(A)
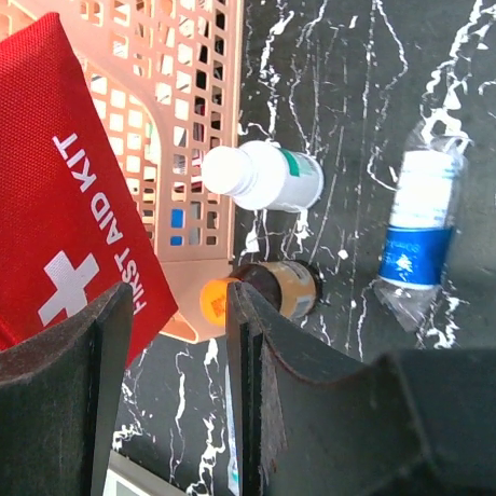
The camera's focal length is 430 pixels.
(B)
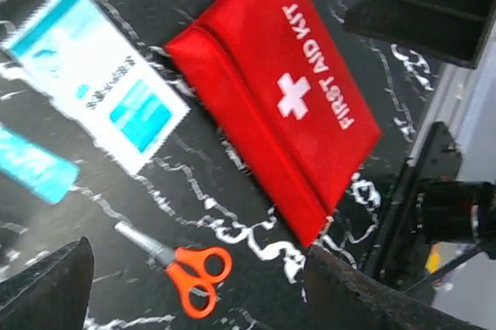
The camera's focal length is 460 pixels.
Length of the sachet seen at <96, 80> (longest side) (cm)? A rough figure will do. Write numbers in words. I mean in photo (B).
Ten centimetres.

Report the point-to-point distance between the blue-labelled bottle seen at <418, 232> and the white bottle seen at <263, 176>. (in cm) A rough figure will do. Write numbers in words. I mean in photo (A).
Ten centimetres.

